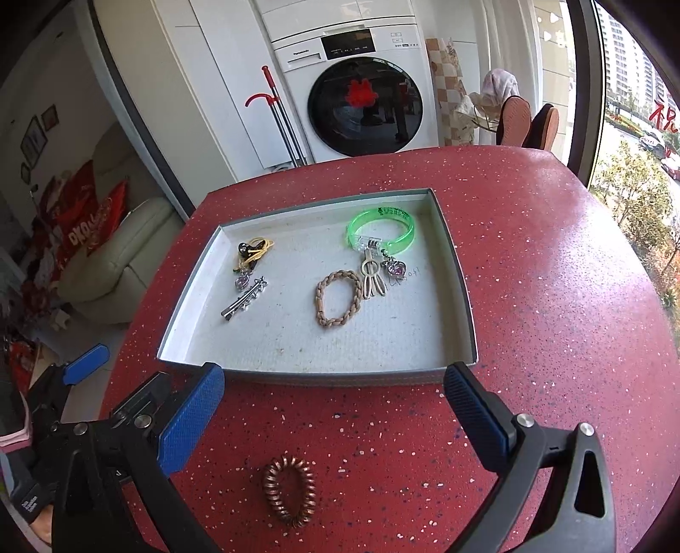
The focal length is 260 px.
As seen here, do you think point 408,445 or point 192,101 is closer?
point 408,445

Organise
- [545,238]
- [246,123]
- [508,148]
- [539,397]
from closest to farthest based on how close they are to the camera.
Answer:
[539,397], [545,238], [508,148], [246,123]

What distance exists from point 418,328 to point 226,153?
99.8 centimetres

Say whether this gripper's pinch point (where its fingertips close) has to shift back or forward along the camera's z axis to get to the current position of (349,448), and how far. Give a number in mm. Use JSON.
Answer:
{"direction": "forward", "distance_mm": 39}

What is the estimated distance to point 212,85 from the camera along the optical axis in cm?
73.3

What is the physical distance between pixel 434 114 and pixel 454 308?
1133 mm

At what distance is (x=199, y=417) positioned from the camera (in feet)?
0.260

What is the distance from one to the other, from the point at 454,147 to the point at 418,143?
0.790 m

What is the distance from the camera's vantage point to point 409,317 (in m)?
0.218

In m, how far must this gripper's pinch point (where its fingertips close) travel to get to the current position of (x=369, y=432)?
0.085

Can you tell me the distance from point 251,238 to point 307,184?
145 millimetres

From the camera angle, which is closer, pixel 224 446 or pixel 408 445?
pixel 408 445

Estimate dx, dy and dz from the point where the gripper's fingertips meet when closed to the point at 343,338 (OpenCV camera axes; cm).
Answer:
(0.8, 0.5, 9.4)

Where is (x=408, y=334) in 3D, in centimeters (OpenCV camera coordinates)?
(6.3, 3.7, 20.9)

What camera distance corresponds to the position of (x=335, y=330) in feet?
0.754

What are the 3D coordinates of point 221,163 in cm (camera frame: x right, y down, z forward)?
(-43.1, -49.2, 86.7)

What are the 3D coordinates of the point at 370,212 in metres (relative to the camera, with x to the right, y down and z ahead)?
(0.046, -0.094, 0.303)

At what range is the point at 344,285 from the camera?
0.257 m

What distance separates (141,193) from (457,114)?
59.51 inches

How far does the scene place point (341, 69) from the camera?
772 mm

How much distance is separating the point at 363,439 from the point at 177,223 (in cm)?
127.8

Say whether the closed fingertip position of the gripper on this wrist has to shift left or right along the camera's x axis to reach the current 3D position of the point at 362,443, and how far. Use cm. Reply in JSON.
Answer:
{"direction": "right", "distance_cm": 2.1}

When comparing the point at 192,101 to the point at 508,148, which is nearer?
the point at 508,148

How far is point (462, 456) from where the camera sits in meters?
0.141

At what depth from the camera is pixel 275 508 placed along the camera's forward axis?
13.9cm

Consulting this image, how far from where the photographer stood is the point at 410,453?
0.507 ft

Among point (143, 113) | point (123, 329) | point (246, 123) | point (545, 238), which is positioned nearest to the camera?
point (545, 238)
